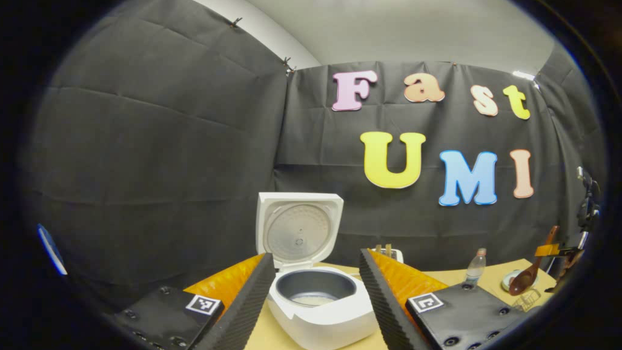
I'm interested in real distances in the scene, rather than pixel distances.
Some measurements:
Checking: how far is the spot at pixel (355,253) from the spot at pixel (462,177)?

73.4 cm.

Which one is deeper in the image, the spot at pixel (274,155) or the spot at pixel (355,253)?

The spot at pixel (274,155).

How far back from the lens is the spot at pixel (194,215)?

73.6 cm.

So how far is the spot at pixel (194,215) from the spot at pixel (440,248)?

121.0 cm.

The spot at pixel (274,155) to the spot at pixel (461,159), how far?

111.9 cm.

